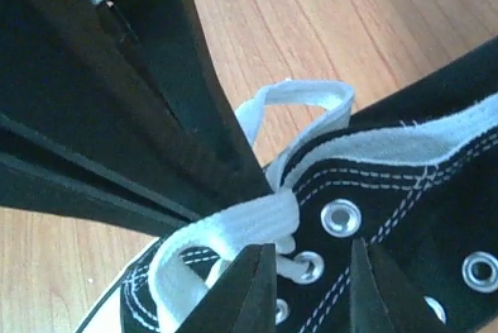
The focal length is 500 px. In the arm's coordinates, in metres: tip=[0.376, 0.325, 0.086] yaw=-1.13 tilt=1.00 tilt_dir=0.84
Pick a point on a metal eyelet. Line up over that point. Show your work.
Metal eyelet: pixel (340, 215)
Spot straight below the gripper: (436, 291)
Gap right in the image ≈ -0.005 m
Gap up in the image ≈ 0.015 m
Image right, in the arm's axes = (cos(yaw), sin(yaw)) = (cos(-1.13), sin(-1.13)) = (0.427, -0.904)
Image up, in the arm's axes = (-sin(yaw), cos(yaw)) = (0.904, 0.427)
Move = gap right × image right + gap up × image up = -0.005 × (0.427, -0.904) + 0.015 × (0.904, 0.427) = (0.011, 0.011) m
Goal = tip + move = (0.376, 0.325) + (0.011, 0.011) = (0.387, 0.336) m
Length of the move = √(0.011² + 0.011²) = 0.016 m
Lined up before moving (within 0.02 m)? 0.016 < 0.02, so yes
